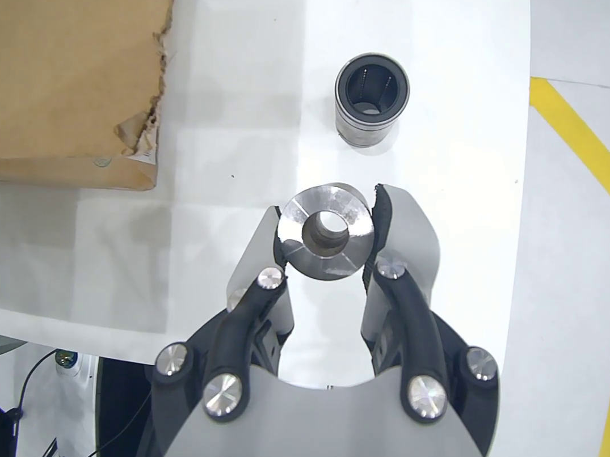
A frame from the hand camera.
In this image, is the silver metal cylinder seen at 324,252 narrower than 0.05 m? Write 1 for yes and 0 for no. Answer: 1
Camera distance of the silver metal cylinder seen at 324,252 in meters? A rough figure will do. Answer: about 0.10 m
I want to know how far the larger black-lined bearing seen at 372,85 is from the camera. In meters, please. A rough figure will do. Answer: about 0.21 m
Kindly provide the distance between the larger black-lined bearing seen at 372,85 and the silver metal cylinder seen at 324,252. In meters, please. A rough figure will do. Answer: about 0.16 m
